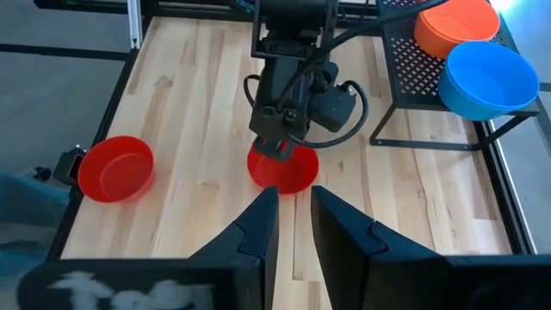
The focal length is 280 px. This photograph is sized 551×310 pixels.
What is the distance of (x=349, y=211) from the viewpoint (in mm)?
83

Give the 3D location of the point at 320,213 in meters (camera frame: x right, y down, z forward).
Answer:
(0.015, 0.020, 0.093)

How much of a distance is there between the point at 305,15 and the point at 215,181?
0.32 meters

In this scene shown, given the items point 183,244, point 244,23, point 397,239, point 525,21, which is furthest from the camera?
point 525,21

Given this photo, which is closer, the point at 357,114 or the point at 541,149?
the point at 357,114

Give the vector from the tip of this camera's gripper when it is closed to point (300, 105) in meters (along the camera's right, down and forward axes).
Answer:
(0.017, -0.067, 0.176)

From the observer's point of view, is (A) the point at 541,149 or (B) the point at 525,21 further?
(B) the point at 525,21

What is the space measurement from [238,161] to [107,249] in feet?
0.83

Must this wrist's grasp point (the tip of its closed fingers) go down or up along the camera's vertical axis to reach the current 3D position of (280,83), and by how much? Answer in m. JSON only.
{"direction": "up", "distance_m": 0.089}

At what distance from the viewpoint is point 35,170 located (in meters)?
1.35

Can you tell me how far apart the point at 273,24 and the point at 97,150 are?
14.58 inches

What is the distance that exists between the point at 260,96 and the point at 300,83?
0.04 meters

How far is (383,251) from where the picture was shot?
2.41 inches

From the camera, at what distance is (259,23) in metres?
0.28

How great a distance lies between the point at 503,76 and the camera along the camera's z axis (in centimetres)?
40.9

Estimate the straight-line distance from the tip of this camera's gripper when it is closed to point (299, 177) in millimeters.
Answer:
381

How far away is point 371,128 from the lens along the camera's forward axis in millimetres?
555

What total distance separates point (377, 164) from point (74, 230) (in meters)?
0.53

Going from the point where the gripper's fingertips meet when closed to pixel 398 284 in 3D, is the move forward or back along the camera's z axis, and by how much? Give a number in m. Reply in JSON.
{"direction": "back", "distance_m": 0.059}

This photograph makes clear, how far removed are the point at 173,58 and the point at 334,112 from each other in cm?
42.3

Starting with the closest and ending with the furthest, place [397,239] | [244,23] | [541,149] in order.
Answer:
[397,239]
[244,23]
[541,149]

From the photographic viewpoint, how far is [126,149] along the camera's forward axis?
495mm

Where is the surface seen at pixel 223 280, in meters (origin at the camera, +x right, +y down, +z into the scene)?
(-0.006, 0.015, 0.034)

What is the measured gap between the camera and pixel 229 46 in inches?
25.29

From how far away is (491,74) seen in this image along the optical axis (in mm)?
420

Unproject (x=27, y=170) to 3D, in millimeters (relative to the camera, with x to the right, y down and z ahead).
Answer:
(-1210, 84, 1366)

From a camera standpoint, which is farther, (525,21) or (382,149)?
(525,21)
